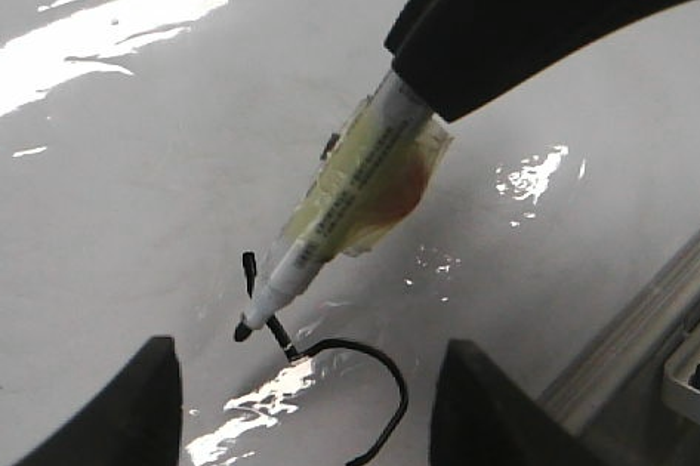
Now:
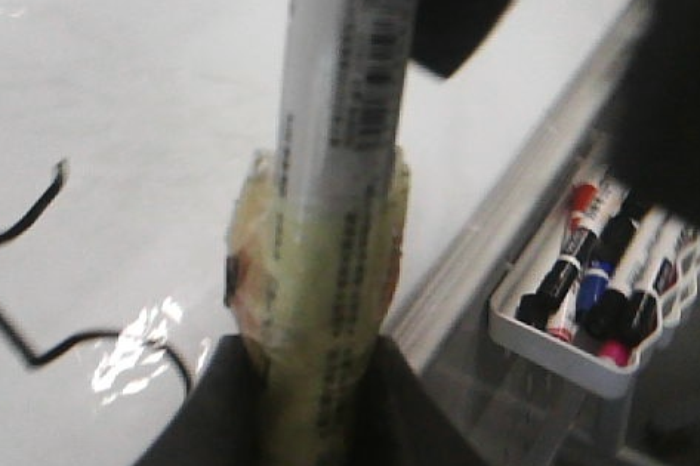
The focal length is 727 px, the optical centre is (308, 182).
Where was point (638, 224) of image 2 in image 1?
out of view
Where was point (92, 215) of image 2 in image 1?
hidden
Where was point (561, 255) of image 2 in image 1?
out of view
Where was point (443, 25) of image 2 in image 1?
moved
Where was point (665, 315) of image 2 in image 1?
out of view
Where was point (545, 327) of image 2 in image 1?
out of view
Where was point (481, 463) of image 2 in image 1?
on the gripper
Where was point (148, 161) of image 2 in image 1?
hidden
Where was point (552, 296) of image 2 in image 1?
out of view
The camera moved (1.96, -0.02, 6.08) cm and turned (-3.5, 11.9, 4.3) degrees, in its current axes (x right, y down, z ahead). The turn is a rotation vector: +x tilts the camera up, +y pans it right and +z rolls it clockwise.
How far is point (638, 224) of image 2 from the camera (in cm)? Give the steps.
In image 1: out of view, so can't triangulate
Depth by eye ≈ 49.0 cm
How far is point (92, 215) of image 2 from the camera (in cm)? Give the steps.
In image 1: hidden, so can't triangulate
Depth by eye ≈ 20.8 cm
